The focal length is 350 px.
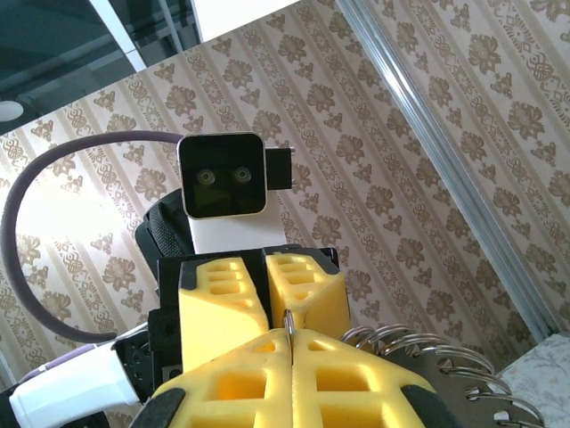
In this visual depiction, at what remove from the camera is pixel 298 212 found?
767 millimetres

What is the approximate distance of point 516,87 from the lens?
22.49 inches

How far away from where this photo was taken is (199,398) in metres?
0.06

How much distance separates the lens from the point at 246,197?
186 mm

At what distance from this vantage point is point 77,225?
71.3cm

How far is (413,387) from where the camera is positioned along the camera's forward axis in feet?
0.20

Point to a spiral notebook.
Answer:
(419, 342)

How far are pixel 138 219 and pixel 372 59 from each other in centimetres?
64.5

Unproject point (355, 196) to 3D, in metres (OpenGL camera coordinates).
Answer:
(0.154, 0.038, -0.785)

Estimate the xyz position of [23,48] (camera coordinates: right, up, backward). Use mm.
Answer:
(-1892, 1182, -2467)

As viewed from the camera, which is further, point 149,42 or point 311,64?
point 149,42

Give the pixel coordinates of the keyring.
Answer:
(289, 319)

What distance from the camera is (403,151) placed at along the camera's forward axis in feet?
2.65

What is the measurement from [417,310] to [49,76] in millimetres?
3181

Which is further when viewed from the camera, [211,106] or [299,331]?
[211,106]

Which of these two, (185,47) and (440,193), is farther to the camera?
(185,47)

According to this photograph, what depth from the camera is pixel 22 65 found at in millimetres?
2549

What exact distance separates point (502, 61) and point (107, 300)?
0.85 metres

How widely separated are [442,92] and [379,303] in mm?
470
